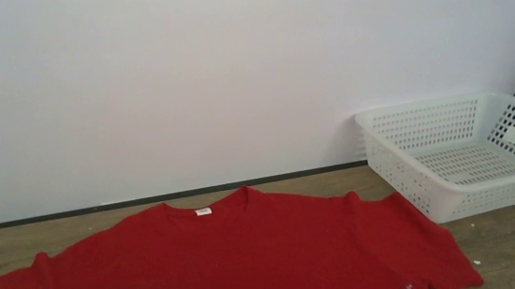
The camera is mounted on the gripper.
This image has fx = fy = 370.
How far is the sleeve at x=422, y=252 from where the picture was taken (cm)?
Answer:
54 cm.
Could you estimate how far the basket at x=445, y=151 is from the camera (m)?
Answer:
0.77 m.
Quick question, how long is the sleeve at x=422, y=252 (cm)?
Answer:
22 cm.
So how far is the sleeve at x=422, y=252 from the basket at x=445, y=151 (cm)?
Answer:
33 cm.
